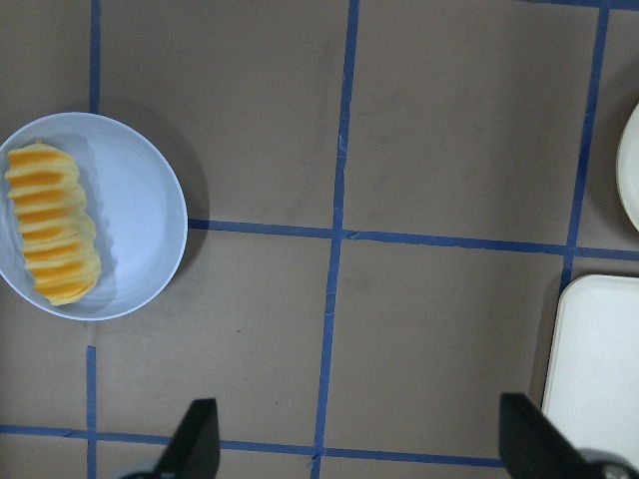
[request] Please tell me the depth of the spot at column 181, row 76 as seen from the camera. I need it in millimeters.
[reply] Approx. 447 mm
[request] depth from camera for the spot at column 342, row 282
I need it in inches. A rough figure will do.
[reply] Approx. 19 in
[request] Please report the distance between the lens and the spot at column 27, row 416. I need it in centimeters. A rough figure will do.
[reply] Approx. 50 cm
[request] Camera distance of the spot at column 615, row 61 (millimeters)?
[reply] Approx. 444 mm
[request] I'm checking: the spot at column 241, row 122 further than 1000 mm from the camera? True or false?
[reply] False
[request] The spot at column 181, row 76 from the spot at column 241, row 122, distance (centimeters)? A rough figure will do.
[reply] Approx. 7 cm
